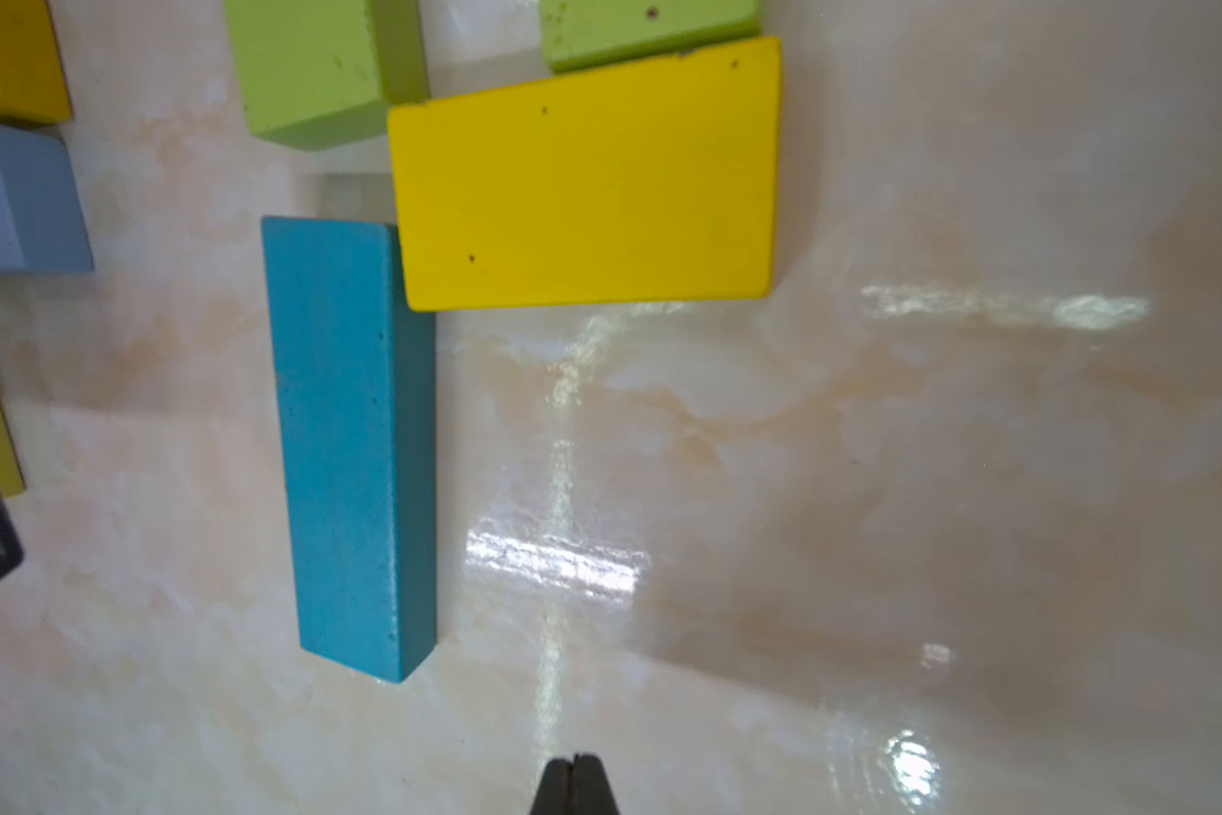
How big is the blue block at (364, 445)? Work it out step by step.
Physical size ≈ 9.0 cm
Opposite edges: (344, 221), (385, 680)
Size in the image = √((385 - 344)² + (680 - 221)²) = 461 px
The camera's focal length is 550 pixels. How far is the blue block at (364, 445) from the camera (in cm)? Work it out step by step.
Depth = focal length · physical size / size in the image = 550 · 9.0 / 461 = 10.7 cm
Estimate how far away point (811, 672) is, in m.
0.106
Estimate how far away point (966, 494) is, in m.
0.090
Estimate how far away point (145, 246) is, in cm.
13.6
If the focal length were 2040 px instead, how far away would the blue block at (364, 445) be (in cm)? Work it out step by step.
Depth = focal length · physical size / size in the image = 2040 · 9.0 / 461 = 39.8 cm
